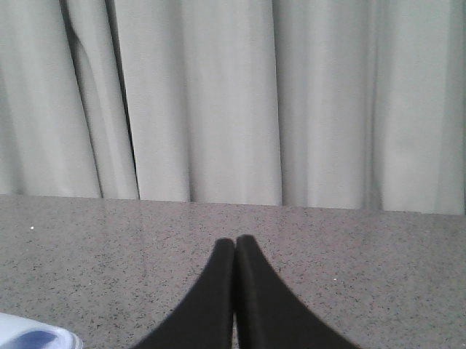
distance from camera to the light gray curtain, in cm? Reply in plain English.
Somewhere near 56.4 cm.

